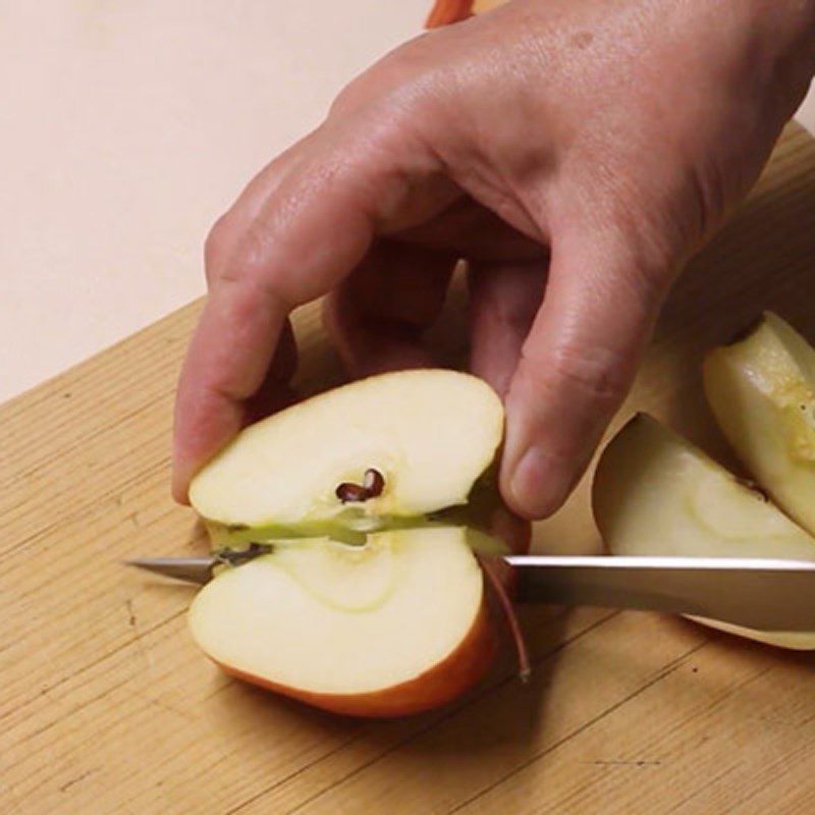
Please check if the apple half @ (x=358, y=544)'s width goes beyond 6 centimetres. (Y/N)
Y
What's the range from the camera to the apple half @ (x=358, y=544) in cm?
51 centimetres
